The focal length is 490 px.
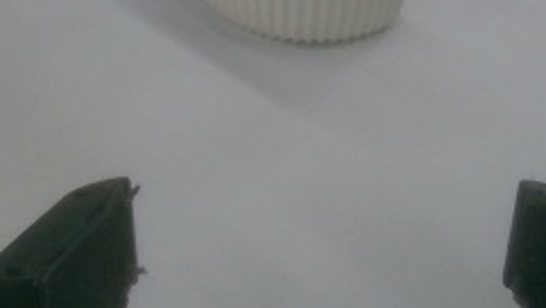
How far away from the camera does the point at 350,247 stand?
18.7 centimetres

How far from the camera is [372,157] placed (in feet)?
0.728

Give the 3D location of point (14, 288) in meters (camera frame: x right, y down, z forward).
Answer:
(-0.033, 0.017, 0.062)

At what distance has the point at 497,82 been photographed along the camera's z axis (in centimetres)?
26.4

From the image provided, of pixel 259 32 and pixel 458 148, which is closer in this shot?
pixel 458 148

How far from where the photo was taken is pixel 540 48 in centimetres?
28.9

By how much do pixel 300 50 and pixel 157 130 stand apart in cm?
9.7

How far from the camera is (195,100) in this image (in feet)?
0.809

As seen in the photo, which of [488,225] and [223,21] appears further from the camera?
[223,21]

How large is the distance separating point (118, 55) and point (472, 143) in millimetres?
189

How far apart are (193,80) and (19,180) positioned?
97mm

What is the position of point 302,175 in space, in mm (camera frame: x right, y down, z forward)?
(13, 9, 212)

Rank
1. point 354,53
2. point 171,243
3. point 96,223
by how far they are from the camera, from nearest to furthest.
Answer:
point 96,223 < point 171,243 < point 354,53

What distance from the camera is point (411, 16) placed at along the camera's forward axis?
0.308m

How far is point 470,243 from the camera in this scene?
19.0cm

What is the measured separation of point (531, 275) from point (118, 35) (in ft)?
0.842

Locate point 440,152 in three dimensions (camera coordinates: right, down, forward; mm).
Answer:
(77, 0, 225)

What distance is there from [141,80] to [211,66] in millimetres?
38

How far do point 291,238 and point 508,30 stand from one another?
0.683ft

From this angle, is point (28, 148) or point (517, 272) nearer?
point (517, 272)

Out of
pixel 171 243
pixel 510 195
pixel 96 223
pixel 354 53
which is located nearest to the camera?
pixel 96 223

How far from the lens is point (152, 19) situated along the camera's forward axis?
0.981ft

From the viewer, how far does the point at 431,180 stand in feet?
0.699
